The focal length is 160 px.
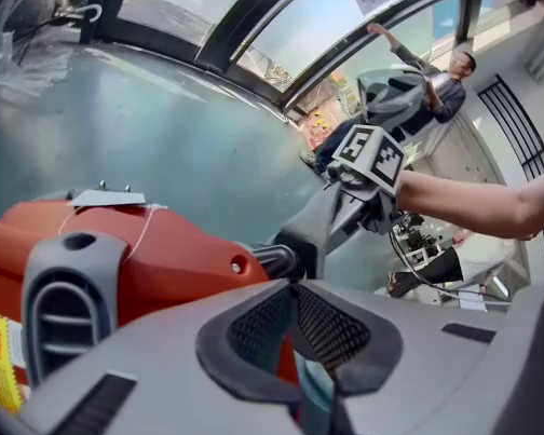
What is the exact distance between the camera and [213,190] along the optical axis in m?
0.626

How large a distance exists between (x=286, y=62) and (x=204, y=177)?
1152 millimetres

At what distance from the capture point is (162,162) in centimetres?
52.2

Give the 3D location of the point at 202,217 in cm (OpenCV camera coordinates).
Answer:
(-24.3, 0.2, 56.1)

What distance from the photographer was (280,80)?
3.649 feet

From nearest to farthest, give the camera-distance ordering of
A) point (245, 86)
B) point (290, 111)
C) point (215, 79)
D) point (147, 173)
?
1. point (147, 173)
2. point (215, 79)
3. point (245, 86)
4. point (290, 111)

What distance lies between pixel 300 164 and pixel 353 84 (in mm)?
1256

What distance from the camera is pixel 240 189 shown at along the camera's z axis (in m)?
0.720

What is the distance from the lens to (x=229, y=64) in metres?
0.849

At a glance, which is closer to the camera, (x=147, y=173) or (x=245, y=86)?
(x=147, y=173)

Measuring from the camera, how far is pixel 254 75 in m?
0.991

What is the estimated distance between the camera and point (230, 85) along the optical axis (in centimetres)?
98.9

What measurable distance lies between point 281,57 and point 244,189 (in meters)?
1.092

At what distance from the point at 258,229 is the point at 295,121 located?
140.6cm

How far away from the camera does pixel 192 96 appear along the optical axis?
0.715 m

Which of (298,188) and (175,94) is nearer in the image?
(175,94)

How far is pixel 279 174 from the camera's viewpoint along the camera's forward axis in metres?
0.966

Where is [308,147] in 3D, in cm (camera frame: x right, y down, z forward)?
(34.4, -69.2, 148.4)

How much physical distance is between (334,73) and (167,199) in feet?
5.689

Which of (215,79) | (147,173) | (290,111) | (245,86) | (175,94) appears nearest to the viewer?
(147,173)

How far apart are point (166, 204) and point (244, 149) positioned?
512 millimetres

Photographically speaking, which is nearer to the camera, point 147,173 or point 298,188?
point 147,173

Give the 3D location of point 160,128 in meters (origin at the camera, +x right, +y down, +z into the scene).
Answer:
(-0.456, -0.335, 0.545)
